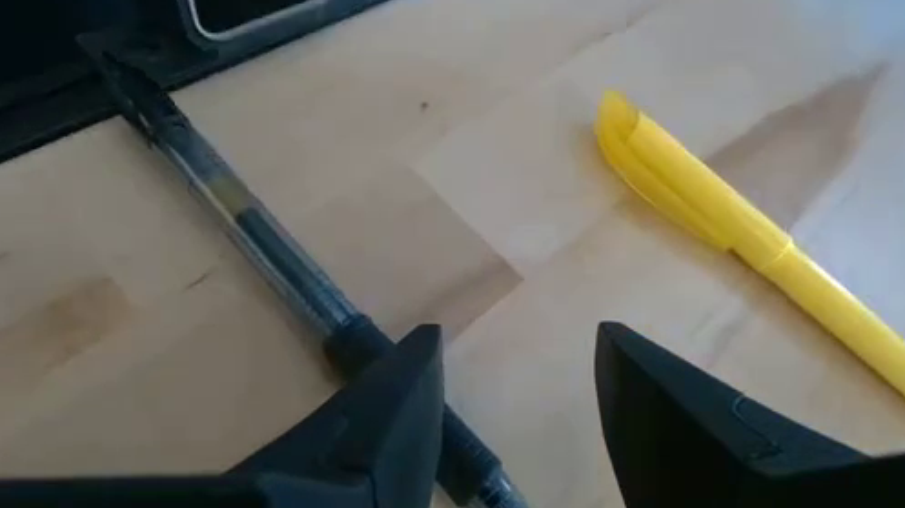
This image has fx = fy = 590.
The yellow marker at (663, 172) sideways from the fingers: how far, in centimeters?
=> Right: 4.2 centimeters.
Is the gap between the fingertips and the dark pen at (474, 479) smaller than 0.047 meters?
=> Yes.
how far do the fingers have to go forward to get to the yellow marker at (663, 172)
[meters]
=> Roughly 0.056 meters.
